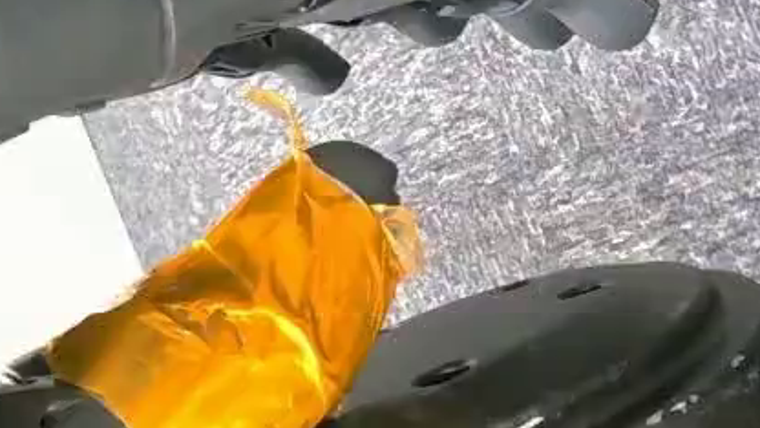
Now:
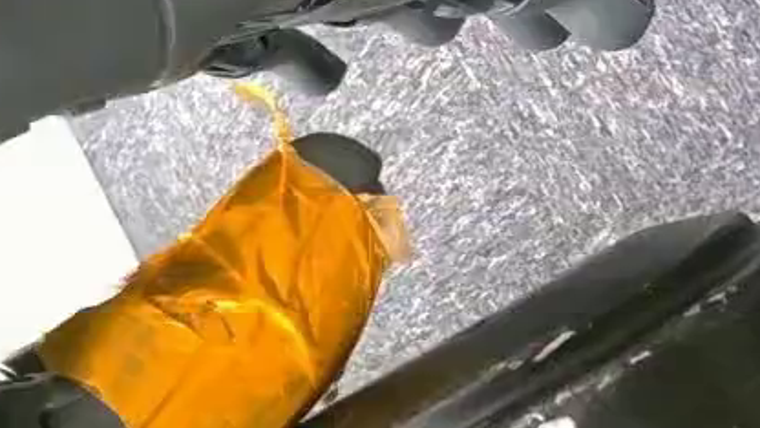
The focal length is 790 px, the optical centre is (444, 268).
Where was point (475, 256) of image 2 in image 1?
[427, 169]
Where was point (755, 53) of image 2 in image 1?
[735, 18]
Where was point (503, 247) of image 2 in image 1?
[456, 165]
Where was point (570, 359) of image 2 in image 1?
out of view
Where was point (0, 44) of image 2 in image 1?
out of view
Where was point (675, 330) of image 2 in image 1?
out of view
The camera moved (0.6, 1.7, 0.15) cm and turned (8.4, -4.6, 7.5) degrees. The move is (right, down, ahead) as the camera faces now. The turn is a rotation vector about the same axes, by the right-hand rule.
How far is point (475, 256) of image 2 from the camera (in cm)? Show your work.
Match in image 1: (427, 169)
Lens distortion: small
With the camera's turn undone = (427, 169) rotated by (-8.4, 4.6, -7.5) degrees = (485, 284)
Disparity in y = 284 - 256 = 28 px
Pixels from centre = 284 - 268 = 16 px
Depth = (focal length * move down - pixels from centre * move ahead) / disparity = (790 * 1.7 - 16 * 0.15) / 28 = (1343 - 2.4) / 28 = 1340.6 / 28 = 47.9 cm
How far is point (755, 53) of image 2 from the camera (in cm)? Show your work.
Match in image 1: (735, 18)
Lens distortion: small
With the camera's turn undone = (735, 18) rotated by (-8.4, 4.6, -7.5) degrees = (768, 95)
Disparity in y = 95 - 53 = 42 px
Pixels from centre = 95 - 268 = -173 px
Depth = (focal length * move down - pixels from centre * move ahead) / disparity = (790 * 1.7 - (-173) * 0.15) / 42 = (1343 - (-25.95)) / 42 = 1368.95 / 42 = 32.6 cm
